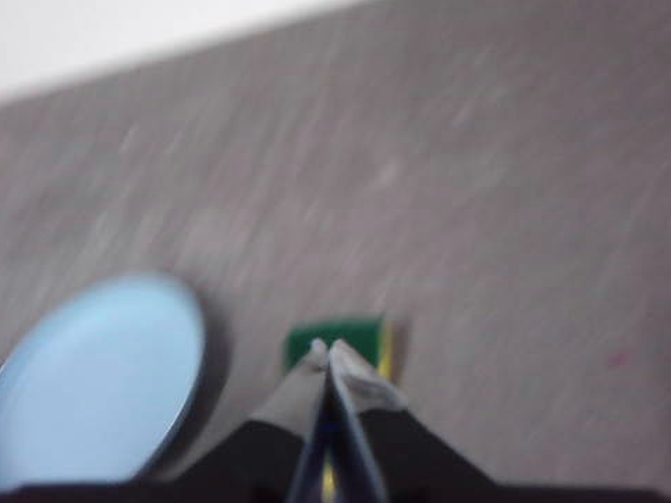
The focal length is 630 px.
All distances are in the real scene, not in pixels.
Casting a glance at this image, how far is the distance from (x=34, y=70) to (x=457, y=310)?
2.616 feet

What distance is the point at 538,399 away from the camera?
1.182ft

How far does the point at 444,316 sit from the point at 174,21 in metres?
0.61

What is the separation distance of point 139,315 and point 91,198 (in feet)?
0.73

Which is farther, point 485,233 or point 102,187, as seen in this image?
point 102,187

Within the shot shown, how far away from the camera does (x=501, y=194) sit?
464 millimetres

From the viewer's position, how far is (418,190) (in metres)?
0.50

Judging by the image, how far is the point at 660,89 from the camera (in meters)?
0.47

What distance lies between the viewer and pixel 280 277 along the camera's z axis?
0.50 m

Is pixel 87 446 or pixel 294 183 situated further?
pixel 294 183

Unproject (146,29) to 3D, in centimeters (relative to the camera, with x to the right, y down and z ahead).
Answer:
(-25.5, -30.0, 84.5)

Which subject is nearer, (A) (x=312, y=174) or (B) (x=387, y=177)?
(B) (x=387, y=177)

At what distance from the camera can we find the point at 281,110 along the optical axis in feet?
2.14

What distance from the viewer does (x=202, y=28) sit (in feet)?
2.72

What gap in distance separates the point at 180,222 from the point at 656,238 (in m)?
0.40

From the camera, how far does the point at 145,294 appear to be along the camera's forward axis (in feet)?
1.70

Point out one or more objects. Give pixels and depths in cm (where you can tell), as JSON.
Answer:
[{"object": "plate", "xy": [89, 383], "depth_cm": 49.6}, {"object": "cloth", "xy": [340, 339]}]

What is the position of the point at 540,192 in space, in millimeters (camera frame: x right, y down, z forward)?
(147, -42, 451)
